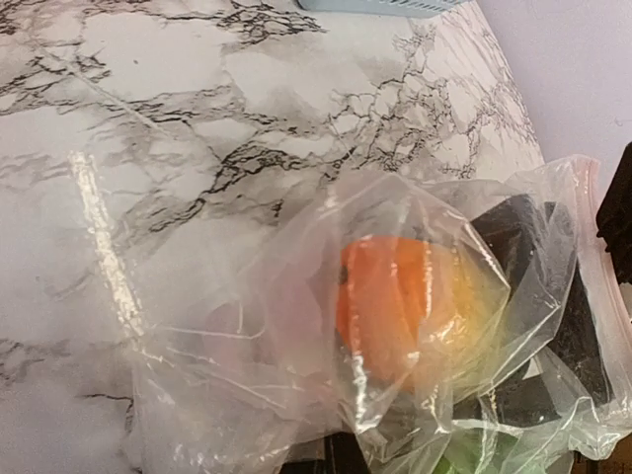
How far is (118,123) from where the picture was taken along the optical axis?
0.09m

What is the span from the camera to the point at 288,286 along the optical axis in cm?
11.5

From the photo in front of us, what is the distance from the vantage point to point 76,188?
3.05 inches

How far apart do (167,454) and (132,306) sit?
0.154 ft

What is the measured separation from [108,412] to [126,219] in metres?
0.06

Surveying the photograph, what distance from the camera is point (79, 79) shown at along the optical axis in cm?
7.9

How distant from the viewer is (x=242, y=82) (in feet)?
0.40

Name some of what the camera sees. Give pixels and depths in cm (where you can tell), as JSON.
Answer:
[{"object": "bag", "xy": [228, 327], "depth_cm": 10.0}, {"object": "orange-yellow fruit", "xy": [395, 307]}]

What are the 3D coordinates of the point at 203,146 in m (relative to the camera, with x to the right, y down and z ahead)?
(-0.041, -0.033, 0.107)

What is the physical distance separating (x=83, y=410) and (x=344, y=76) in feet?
0.60

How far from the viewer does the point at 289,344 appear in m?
0.11

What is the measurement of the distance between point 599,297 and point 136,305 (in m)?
0.18

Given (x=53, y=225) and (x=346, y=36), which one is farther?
(x=346, y=36)

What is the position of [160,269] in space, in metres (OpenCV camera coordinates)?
(-0.049, 0.008, 0.092)

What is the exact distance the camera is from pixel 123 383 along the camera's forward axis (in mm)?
78

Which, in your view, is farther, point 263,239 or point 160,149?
point 263,239

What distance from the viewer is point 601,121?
0.45 meters

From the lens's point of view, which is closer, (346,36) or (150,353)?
(150,353)
